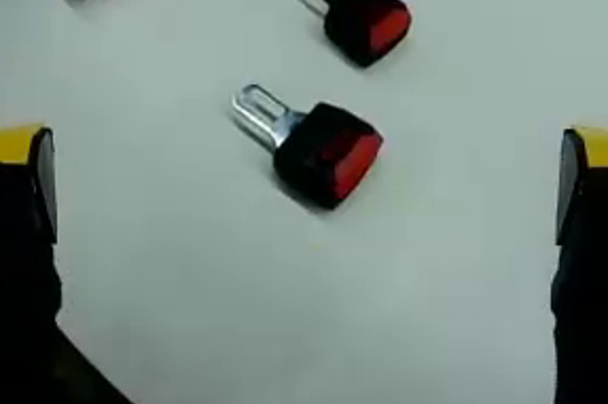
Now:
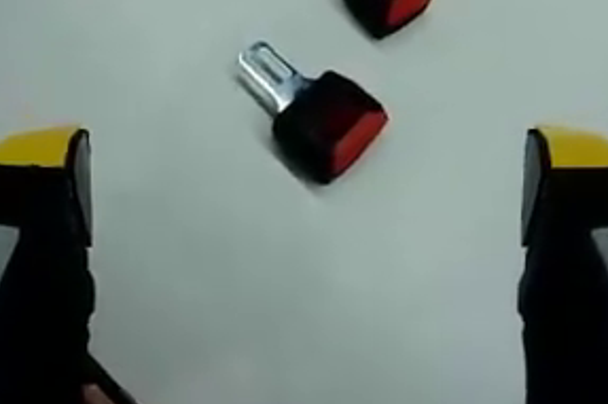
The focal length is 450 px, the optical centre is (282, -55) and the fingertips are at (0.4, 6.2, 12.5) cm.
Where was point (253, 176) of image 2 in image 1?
[256, 209]
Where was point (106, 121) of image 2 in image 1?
[110, 172]
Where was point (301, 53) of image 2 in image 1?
[292, 90]
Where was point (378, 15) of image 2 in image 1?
[361, 45]
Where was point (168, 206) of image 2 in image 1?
[179, 246]
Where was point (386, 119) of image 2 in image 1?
[381, 142]
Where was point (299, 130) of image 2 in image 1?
[298, 161]
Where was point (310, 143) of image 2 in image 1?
[310, 173]
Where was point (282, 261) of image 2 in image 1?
[299, 286]
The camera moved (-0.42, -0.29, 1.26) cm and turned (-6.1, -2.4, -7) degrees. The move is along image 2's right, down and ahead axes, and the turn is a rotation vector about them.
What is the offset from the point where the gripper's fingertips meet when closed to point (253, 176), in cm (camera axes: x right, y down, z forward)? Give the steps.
In image 1: (256, 209)
Lens distortion: too large to triangulate
Estimated depth: about 22.7 cm
Right of the camera: about -1.6 cm
Down from the camera: about 13.0 cm
Offset = (right, down, depth) - fingertips = (-1.6, 13.0, 22.7) - (0.4, 6.2, 12.5) = (-2.0, 6.8, 10.2) cm
Between the fingers? no
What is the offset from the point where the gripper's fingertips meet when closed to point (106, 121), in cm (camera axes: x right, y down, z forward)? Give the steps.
In image 1: (110, 172)
Lens distortion: too large to triangulate
Estimated depth: about 23.2 cm
Right of the camera: about -10.1 cm
Down from the camera: about 10.3 cm
Offset = (right, down, depth) - fingertips = (-10.1, 10.3, 23.2) - (0.4, 6.2, 12.5) = (-10.5, 4.1, 10.7) cm
Between the fingers? no
